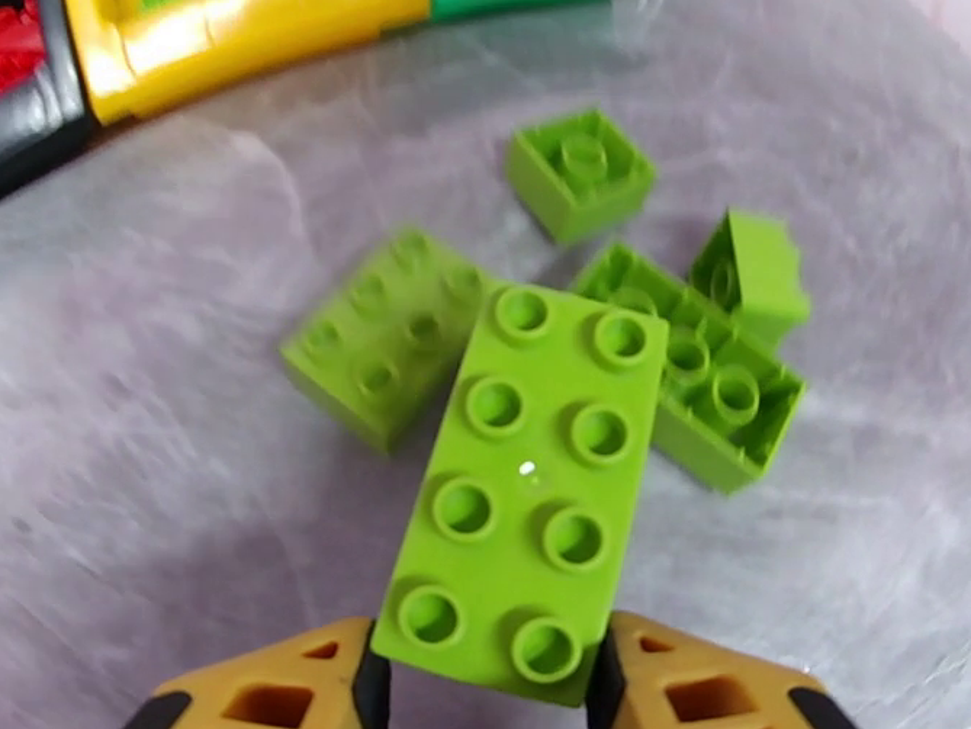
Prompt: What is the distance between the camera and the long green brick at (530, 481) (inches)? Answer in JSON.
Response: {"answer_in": 3.4}

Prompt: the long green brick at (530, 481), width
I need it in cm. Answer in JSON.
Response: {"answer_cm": 3.1}

